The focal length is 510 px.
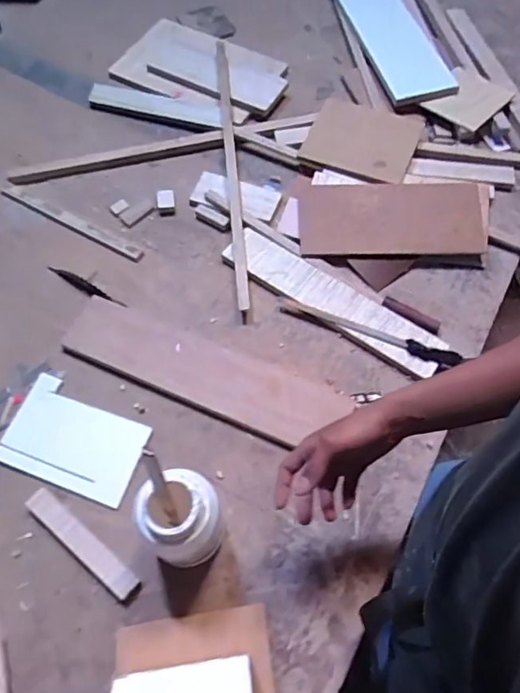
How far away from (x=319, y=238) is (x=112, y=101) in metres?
0.548

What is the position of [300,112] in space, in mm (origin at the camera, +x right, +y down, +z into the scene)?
(83, -484, 1075)

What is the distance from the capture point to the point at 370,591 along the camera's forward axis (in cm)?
65.4

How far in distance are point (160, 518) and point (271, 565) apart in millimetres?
180

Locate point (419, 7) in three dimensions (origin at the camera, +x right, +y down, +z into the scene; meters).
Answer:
(0.399, -0.849, 1.308)

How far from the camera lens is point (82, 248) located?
0.910m

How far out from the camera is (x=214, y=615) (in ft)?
2.095

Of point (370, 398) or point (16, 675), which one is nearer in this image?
point (16, 675)

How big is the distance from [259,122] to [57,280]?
1.698 feet

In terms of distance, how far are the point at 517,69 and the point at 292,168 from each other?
25.26 inches

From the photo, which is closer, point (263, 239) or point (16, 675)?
point (16, 675)

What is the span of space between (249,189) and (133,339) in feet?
1.230

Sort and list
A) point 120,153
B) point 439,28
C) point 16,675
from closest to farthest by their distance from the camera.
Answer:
point 16,675, point 120,153, point 439,28

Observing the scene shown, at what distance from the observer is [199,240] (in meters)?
0.925

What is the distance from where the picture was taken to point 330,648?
0.625m

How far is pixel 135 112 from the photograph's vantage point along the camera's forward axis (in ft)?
3.526

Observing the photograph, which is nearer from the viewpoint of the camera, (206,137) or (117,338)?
(117,338)

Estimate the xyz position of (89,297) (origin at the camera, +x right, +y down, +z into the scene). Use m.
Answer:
(-0.285, -0.083, 0.856)

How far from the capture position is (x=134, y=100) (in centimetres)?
109.0

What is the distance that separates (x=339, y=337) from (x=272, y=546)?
0.342m

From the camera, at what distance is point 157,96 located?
3.601ft

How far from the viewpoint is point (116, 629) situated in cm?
62.8

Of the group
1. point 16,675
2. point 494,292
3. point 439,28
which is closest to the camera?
point 16,675
